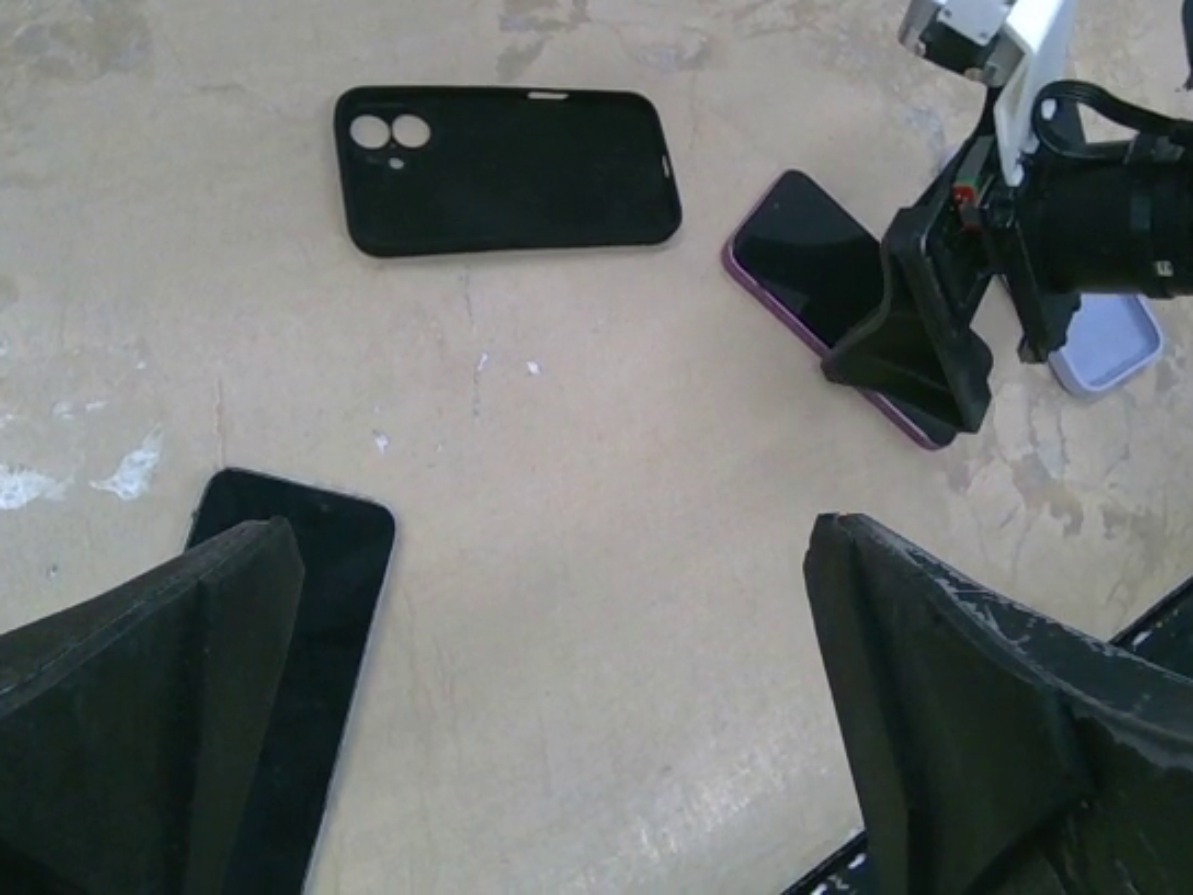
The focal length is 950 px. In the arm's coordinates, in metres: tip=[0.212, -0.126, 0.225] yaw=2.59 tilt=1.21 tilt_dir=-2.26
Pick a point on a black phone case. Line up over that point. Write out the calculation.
Black phone case: pixel (536, 172)
Where the gripper would land: (377, 642)
Offset right in the picture ≈ 0.053 m
Offset up in the picture ≈ 0.203 m
Picture right, in the arm's axes = (cos(yaw), sin(yaw)) = (cos(2.59), sin(2.59)) = (-0.852, 0.524)
Picture up, in the arm's axes = (-sin(yaw), cos(yaw)) = (-0.524, -0.852)
Move = offset right * picture right + offset up * picture up = 0.053 * (-0.852, 0.524) + 0.203 * (-0.524, -0.852) = (-0.152, -0.145) m
Target = tip + move = (0.212, -0.126) + (-0.152, -0.145) = (0.060, -0.271) m
Length of the move = sqrt((-0.152)^2 + (-0.145)^2) = 0.210 m
Lined up before moving (within 0.02 m)? 0.210 >= 0.02, so no
